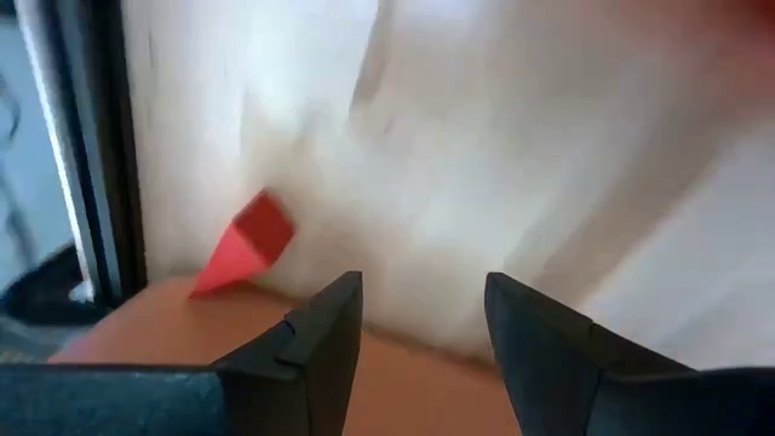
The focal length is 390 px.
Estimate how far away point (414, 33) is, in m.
0.131
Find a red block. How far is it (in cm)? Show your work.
Pixel: (246, 245)
Edge pixels: (220, 238), (267, 269)
Size in the image = sqrt((267 - 220)^2 + (269 - 238)^2) = 56 px
True size: about 2.4 cm
Depth = focal length * true size / size in the image = 390 * 2.4 / 56 = 16.7 cm
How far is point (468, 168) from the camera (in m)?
0.157
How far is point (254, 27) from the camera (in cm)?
14.1
